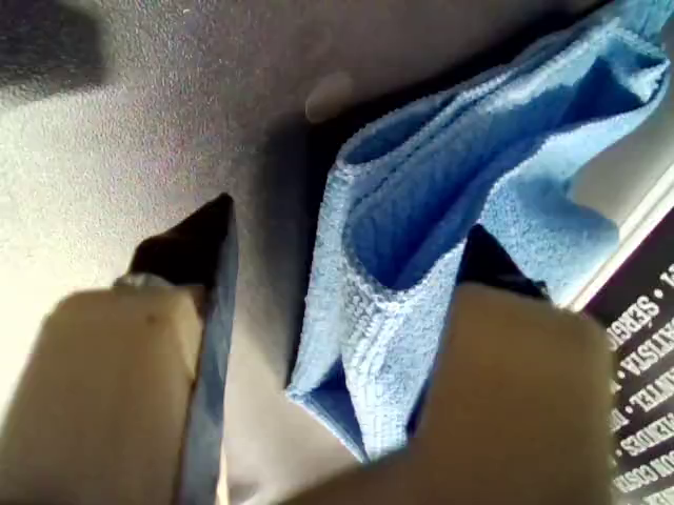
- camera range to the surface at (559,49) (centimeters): 14.3
